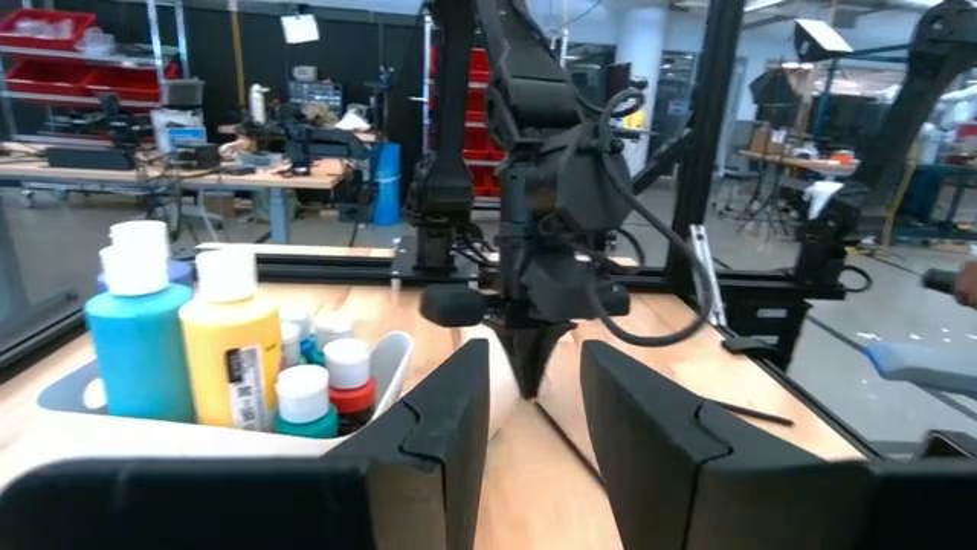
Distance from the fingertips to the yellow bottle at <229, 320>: 202 mm.
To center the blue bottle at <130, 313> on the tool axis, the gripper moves 196 mm left and 47 mm down.
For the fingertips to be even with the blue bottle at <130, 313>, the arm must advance 132 mm.
